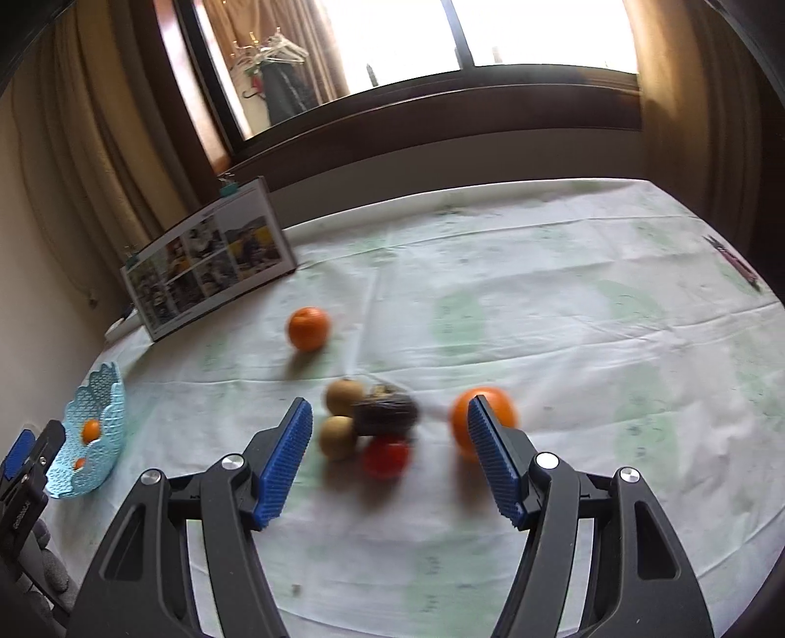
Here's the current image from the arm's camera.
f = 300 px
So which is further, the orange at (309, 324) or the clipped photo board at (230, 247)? The clipped photo board.
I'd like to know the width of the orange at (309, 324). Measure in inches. 1.4 inches.
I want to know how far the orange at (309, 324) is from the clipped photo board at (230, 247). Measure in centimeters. 22.6 centimeters.
